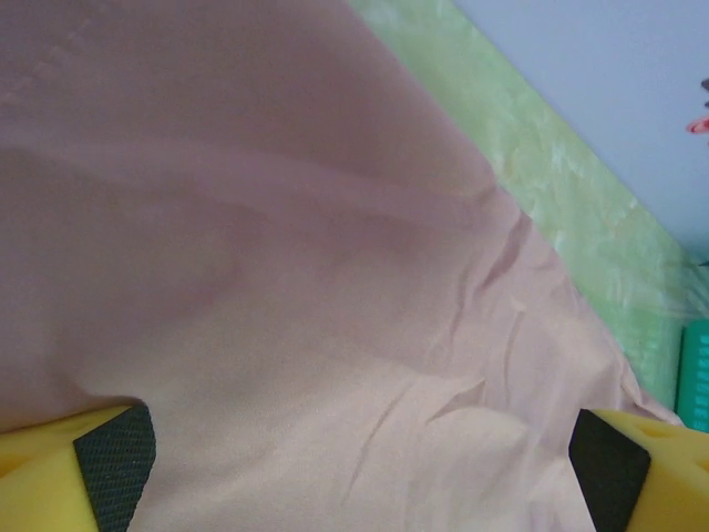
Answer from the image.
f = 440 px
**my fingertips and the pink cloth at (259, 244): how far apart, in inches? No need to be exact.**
The gap is 2 in.

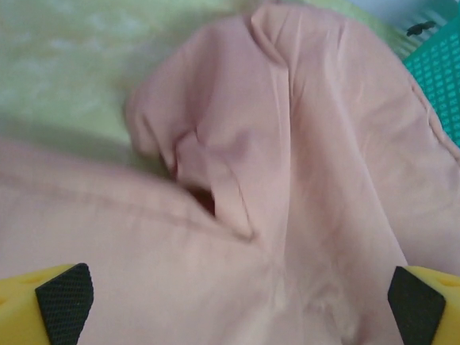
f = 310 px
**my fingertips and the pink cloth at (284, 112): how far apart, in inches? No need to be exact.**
The gap is 6 in.

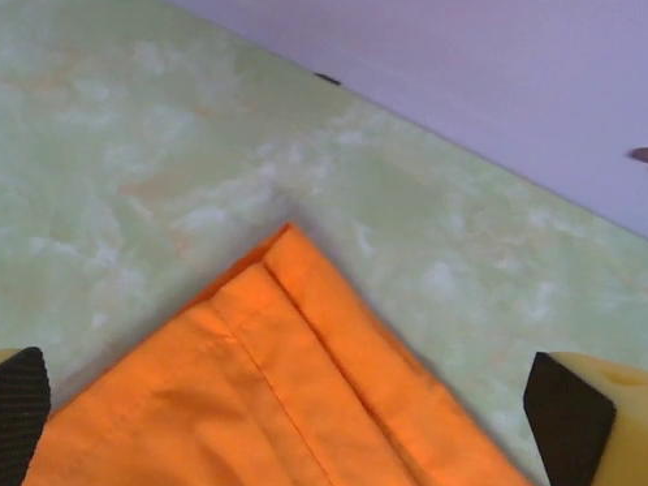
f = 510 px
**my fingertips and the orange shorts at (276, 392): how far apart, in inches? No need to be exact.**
The gap is 6 in.

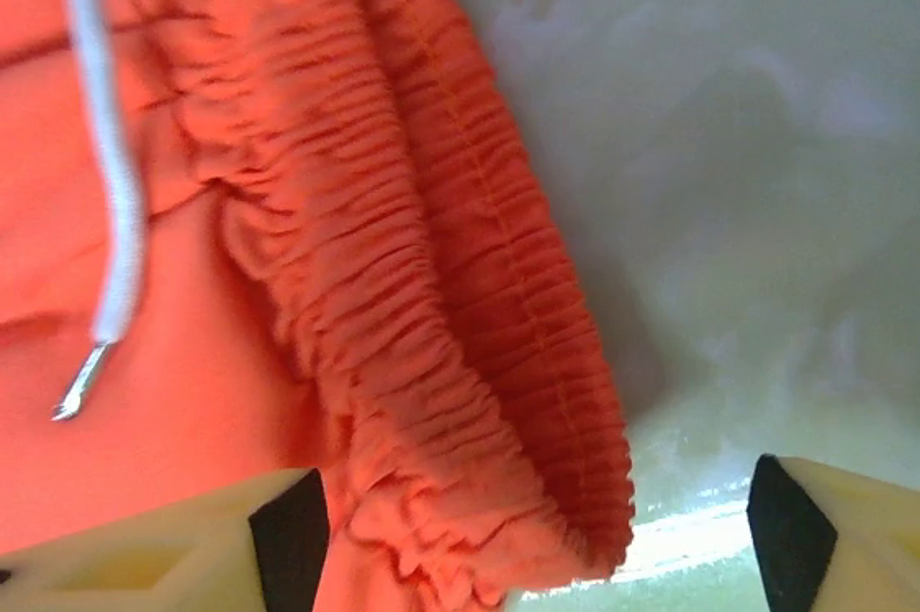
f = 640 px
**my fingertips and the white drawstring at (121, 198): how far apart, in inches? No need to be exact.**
The gap is 4 in.

